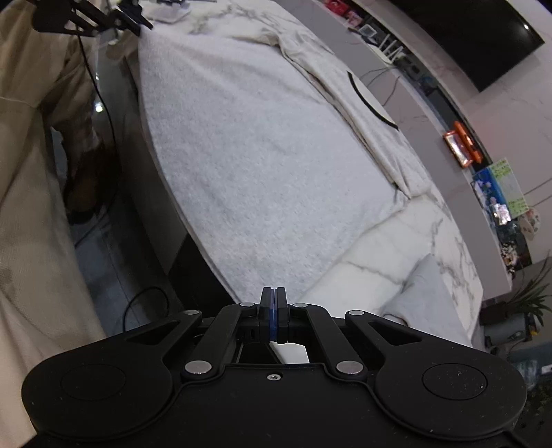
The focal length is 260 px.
Please report the distance between the lens and point (403, 251). Reply in plain English.
=> The camera is 14.2 inches from point (403, 251).
Does the camera see point (389, 390) at a greater distance than the marble table seen at (372, 262)? (Y/N)
=> N.
Which of these is closer to the viewer: the folded pale cloth seen at (420, 285) or point (274, 220)? Reply in plain English.
=> Should be point (274, 220).
100 inches: is point (465, 107) farther than that from the camera? (Y/N)
=> N.
